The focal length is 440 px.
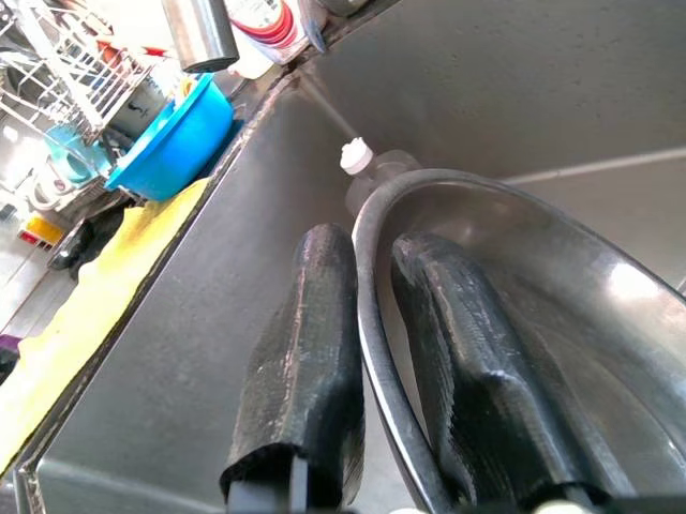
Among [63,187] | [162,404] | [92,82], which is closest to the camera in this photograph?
[162,404]

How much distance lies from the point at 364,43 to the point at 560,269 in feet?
0.91

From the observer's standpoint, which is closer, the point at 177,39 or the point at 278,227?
the point at 177,39

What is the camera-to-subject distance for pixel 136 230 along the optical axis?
0.48 m

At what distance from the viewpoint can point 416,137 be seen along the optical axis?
43.2 cm

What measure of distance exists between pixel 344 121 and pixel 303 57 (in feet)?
0.24

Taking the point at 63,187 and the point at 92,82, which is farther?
the point at 63,187

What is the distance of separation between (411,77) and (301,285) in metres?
0.34

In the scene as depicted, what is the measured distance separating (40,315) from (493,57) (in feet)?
2.67

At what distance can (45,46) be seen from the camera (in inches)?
18.14

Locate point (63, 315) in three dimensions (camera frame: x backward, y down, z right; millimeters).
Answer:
(-489, 74, -320)

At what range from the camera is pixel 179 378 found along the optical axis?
35.0cm

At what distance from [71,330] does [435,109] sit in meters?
0.40

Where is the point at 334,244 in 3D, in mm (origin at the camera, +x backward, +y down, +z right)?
(-89, -1, -2)

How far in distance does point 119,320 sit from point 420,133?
0.32 metres

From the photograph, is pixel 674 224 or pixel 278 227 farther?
pixel 278 227

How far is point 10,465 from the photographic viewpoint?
297mm

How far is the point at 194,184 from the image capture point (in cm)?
40.2

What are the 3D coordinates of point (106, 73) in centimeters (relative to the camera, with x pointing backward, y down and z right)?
(-49.7, -20.6, -27.5)

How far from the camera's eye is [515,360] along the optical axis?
0.06m

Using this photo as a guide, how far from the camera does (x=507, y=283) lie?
0.19 m

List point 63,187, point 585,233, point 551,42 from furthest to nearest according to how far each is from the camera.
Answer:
point 63,187 → point 551,42 → point 585,233

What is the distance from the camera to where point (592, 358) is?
0.18 meters
